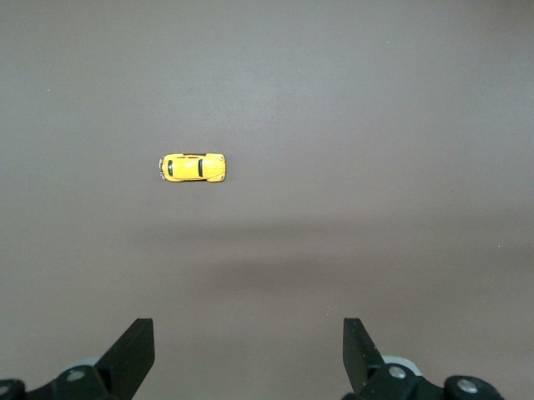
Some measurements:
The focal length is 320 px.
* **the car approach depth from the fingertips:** 37.5 cm
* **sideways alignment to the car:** left 11.6 cm
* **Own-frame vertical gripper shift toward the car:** up
